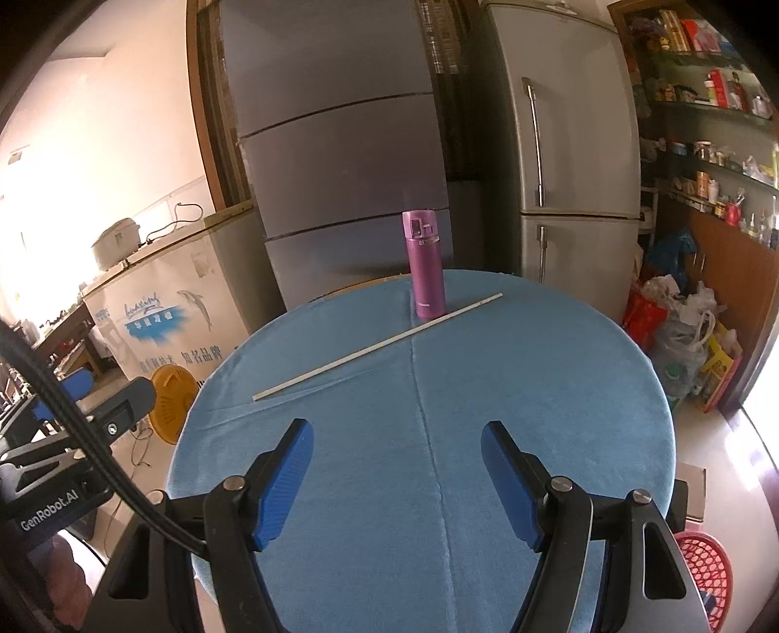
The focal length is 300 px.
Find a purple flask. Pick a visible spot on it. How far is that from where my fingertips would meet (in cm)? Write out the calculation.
Where the fingertips would meet: pixel (396, 425), depth ≈ 12.9 cm
Purple flask: pixel (420, 225), depth ≈ 50.2 cm
Forward = object depth - fingertip depth = 50.2 - 12.9 = 37.3 cm
Right of the fingertips ≈ 4.6 cm
Down from the fingertips ≈ -24.6 cm
Straight-line distance = √(forward² + right² + down²) = √(37.3² + 4.6² + (-24.6)²) = 44.9 cm
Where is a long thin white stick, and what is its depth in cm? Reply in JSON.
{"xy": [336, 363], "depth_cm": 53.9}
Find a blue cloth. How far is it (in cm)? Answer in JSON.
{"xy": [396, 537], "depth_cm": 27.4}
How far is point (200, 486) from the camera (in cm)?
34.3
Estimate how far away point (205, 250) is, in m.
0.893
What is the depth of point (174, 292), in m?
0.981
